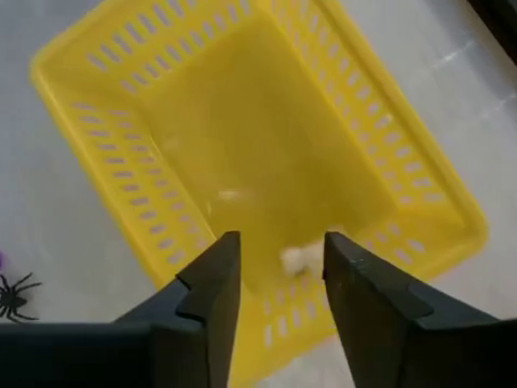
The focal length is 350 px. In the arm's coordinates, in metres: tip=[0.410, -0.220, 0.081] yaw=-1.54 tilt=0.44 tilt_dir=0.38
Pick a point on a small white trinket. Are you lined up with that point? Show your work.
Small white trinket: at (299, 257)
Spot straight below the gripper: (299, 236)
Offset right in the image ~ 0.001 m
Offset up in the image ~ -0.010 m
Image right, in the arm's axes = (cos(yaw), sin(yaw)) = (cos(-1.54), sin(-1.54)) = (0.031, -1.000)
Image up, in the arm's axes = (-sin(yaw), cos(yaw)) = (1.000, 0.031)
Move = offset right * image right + offset up * image up = 0.001 * (0.031, -1.000) + (-0.010) * (1.000, 0.031) = (-0.010, -0.001) m
Goal = tip + move = (0.410, -0.220) + (-0.010, -0.001) = (0.400, -0.221) m
Length of the move = sqrt((-0.010)**2 + (-0.001)**2) = 0.010 m
Lined up (within 0.02 m)? 0.010 < 0.02, so yes
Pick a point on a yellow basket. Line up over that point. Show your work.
Yellow basket: at (270, 152)
Spot straight below the gripper: (299, 236)
Offset right in the image ~ -0.015 m
Offset up in the image ~ 0.043 m
Image right, in the arm's axes = (cos(yaw), sin(yaw)) = (cos(-1.54), sin(-1.54)) = (0.031, -1.000)
Image up, in the arm's axes = (-sin(yaw), cos(yaw)) = (1.000, 0.031)
Move = offset right * image right + offset up * image up = -0.015 * (0.031, -1.000) + 0.043 * (1.000, 0.031) = (0.043, 0.016) m
Goal = tip + move = (0.410, -0.220) + (0.043, 0.016) = (0.453, -0.204) m
Length of the move = sqrt(0.043**2 + 0.016**2) = 0.046 m
Lined up before moving (within 0.02 m)? 0.046 >= 0.02, so no
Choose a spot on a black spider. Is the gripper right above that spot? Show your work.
Black spider: at (12, 297)
Spot straight below the gripper: (299, 236)
Offset right in the image ~ -0.167 m
Offset up in the image ~ -0.038 m
Image right, in the arm's axes = (cos(yaw), sin(yaw)) = (cos(-1.54), sin(-1.54)) = (0.031, -1.000)
Image up, in the arm's axes = (-sin(yaw), cos(yaw)) = (1.000, 0.031)
Move = offset right * image right + offset up * image up = -0.167 * (0.031, -1.000) + (-0.038) * (1.000, 0.031) = (-0.043, 0.166) m
Goal = tip + move = (0.410, -0.220) + (-0.043, 0.166) = (0.367, -0.054) m
Length of the move = sqrt((-0.043)**2 + 0.166**2) = 0.171 m
Lined up (within 0.02 m)? 0.171 >= 0.02, so no
